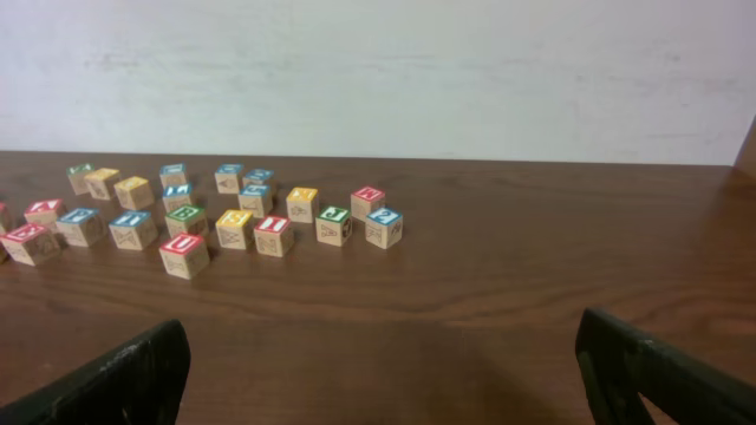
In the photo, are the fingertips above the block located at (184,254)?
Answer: no
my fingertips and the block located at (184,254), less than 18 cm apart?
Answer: no
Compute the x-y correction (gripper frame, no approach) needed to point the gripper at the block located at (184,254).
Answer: left 17.7 cm; down 11.2 cm
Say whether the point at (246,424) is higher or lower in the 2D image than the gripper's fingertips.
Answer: lower
